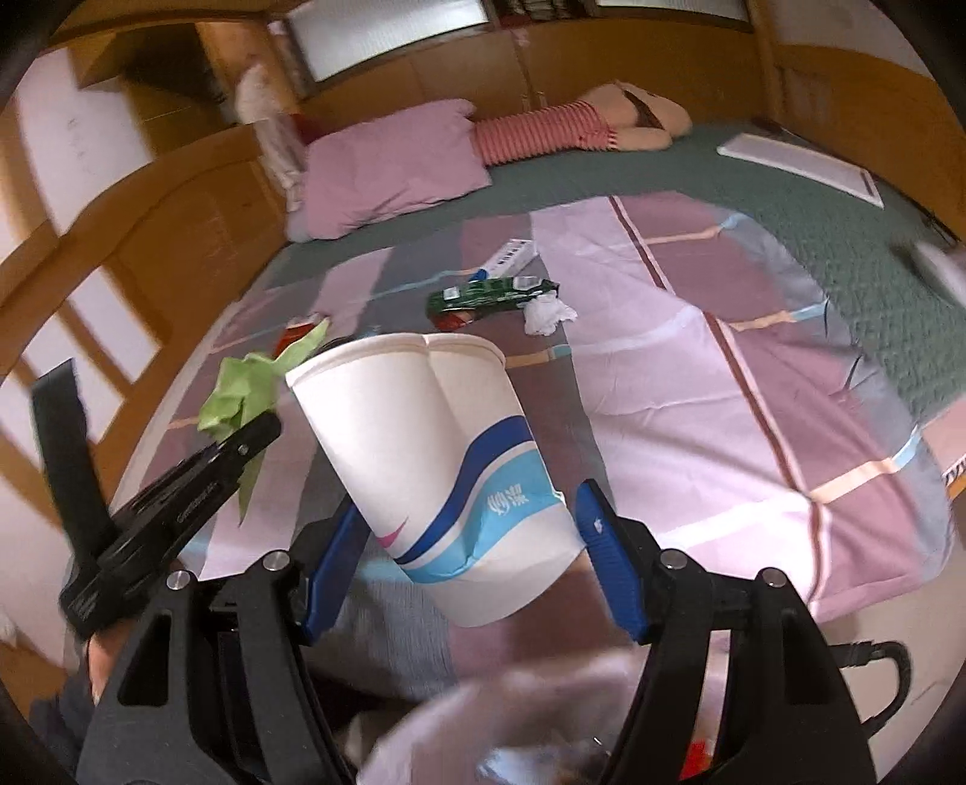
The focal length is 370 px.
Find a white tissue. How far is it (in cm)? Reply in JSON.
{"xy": [544, 311], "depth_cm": 35.2}
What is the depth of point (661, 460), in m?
0.248
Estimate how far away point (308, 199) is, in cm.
82.5
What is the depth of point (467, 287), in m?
0.395
